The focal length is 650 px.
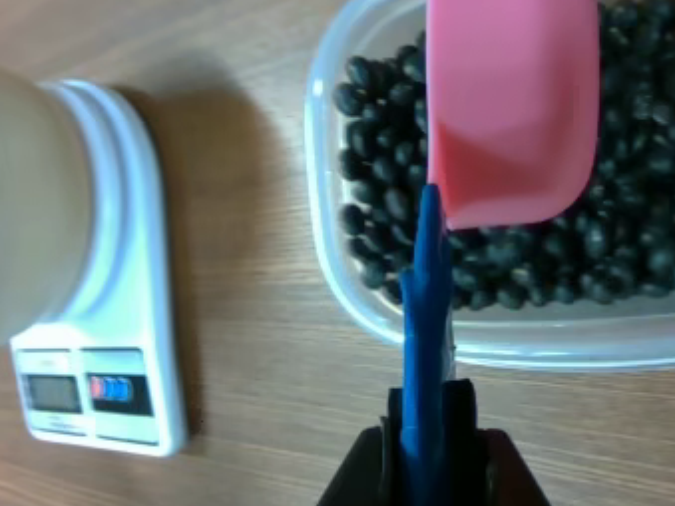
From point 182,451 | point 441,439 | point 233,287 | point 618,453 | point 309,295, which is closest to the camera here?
point 441,439

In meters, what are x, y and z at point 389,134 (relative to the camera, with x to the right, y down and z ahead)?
(0.017, -0.037, 0.202)

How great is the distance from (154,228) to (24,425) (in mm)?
233

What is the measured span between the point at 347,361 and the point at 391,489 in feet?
0.75

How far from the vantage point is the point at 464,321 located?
7.64 inches

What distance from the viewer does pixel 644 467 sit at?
0.22 meters

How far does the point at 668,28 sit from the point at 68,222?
28.9 cm

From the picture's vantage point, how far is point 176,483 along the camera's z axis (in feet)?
1.30

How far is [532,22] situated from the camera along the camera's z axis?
118 mm

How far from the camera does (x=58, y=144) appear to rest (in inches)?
13.58

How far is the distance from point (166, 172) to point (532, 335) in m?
0.27

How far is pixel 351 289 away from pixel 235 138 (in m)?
0.17

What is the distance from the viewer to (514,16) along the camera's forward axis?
11.8cm

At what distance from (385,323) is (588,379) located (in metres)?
0.09

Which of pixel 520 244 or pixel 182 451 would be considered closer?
pixel 520 244

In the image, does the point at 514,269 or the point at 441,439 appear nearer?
the point at 441,439

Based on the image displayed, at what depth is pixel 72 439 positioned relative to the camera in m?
0.43

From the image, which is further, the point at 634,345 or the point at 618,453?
the point at 618,453

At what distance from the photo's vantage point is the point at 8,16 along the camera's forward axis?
0.51 m

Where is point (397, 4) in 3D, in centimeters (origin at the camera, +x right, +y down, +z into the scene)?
(1.9, -7.7, 19.6)

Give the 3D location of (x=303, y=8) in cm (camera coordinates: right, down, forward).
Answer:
(-1.6, -11.8, 31.4)

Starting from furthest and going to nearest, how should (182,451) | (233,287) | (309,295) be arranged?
(182,451) → (233,287) → (309,295)

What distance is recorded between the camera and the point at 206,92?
1.196 feet
